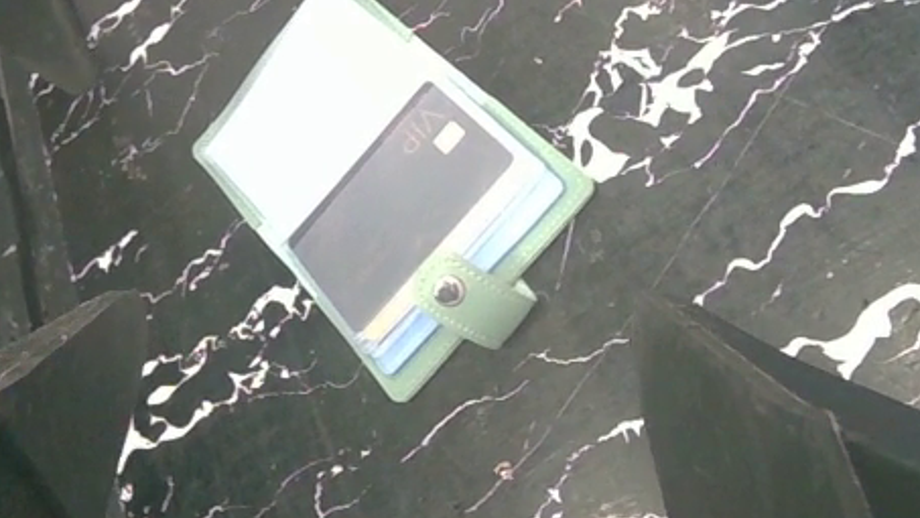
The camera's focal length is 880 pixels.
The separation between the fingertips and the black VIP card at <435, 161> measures 0.178 metres.
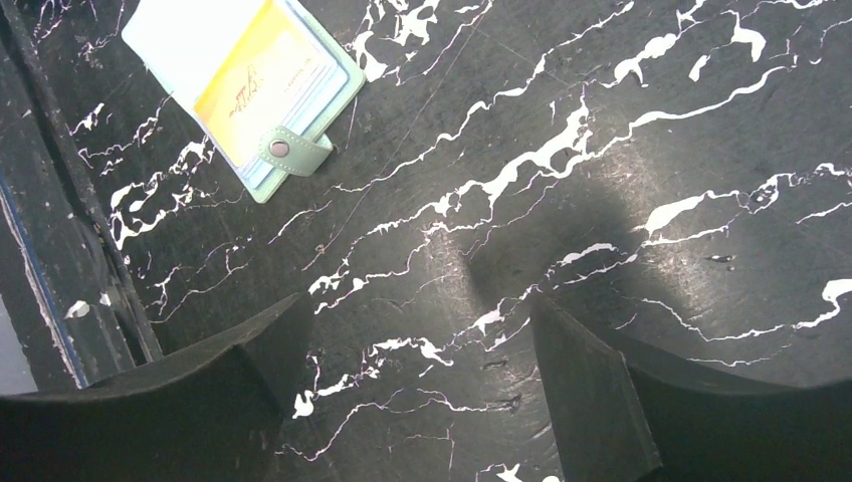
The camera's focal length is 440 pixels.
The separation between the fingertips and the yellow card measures 0.185 metres.
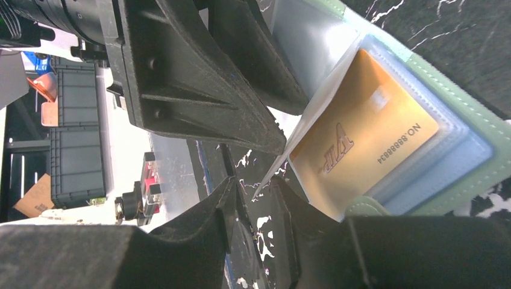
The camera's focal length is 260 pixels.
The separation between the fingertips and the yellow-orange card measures 0.069 metres.
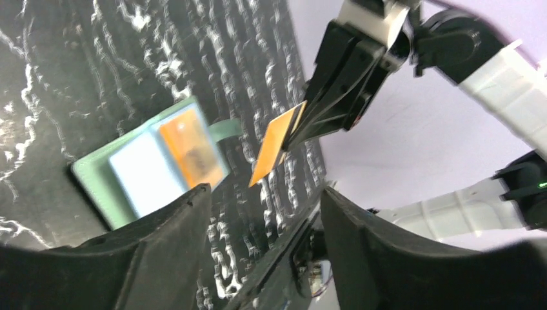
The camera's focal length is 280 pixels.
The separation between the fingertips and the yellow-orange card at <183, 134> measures 0.160 metres.
